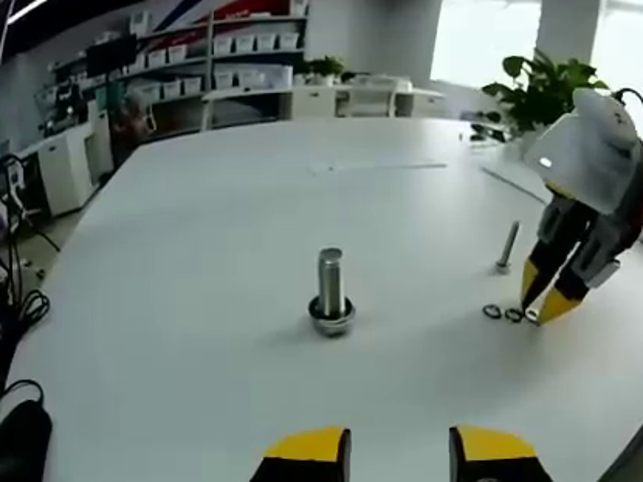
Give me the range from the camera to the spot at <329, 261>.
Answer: about 228 millimeters
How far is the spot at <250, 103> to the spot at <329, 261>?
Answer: about 5030 millimeters
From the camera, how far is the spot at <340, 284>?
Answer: about 240 millimeters
